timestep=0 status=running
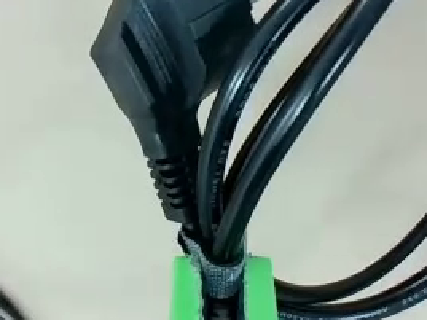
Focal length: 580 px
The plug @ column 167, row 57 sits 13 centimeters from the camera.
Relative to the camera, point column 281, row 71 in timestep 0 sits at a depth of 31 centimeters.
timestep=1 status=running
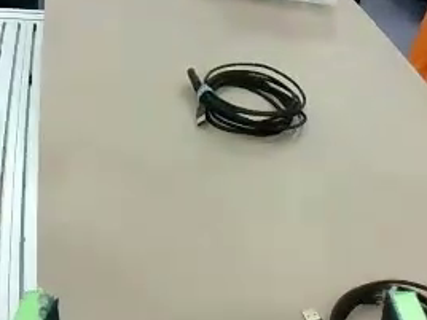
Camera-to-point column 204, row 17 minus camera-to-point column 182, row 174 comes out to 29 centimeters.
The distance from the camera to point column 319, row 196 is 61 centimeters.
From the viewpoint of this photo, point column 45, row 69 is 69 centimeters away.
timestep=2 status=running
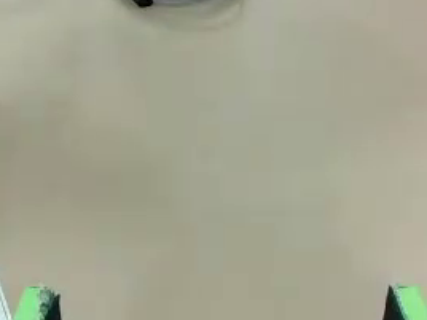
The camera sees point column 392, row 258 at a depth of 36 centimeters.
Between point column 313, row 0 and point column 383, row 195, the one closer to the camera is point column 383, row 195.
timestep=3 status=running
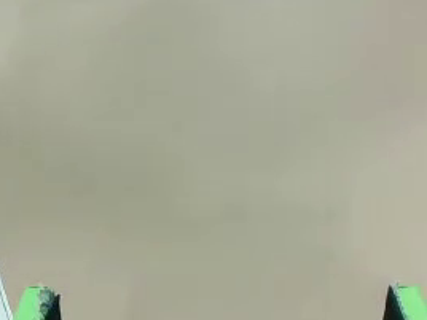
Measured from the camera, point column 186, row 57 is 52 centimeters away.
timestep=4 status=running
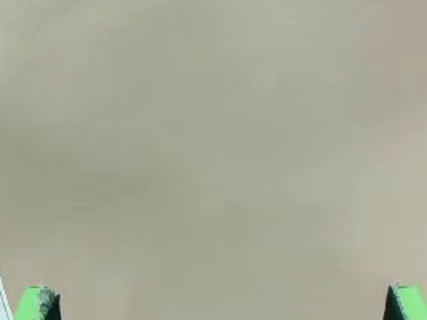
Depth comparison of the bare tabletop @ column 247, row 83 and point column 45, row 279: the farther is the bare tabletop @ column 247, row 83.
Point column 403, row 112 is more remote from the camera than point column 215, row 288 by 9 centimeters.
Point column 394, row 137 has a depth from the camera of 43 centimeters.
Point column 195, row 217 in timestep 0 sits 14 centimeters from the camera.
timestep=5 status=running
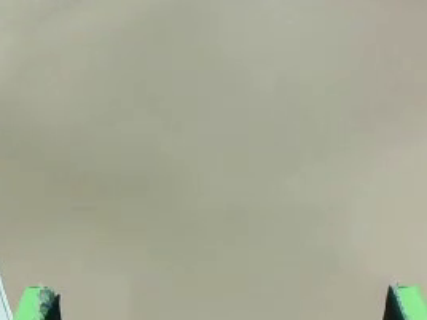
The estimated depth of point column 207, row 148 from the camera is 44 centimeters.
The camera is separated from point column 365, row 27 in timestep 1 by 101 centimeters.
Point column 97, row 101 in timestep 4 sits 49 centimeters from the camera.
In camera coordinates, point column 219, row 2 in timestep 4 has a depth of 58 centimeters.
